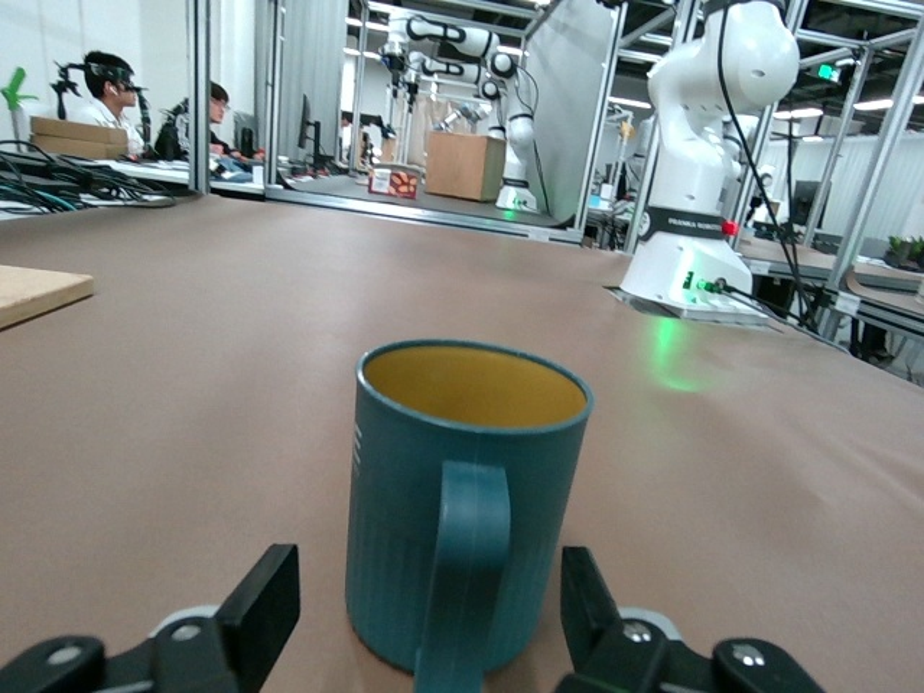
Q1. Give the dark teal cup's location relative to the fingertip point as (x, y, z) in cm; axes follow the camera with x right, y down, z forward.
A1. (1.1, -4.0, -0.8)

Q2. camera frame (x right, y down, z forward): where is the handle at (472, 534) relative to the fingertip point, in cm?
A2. (1.2, -1.6, -2.4)

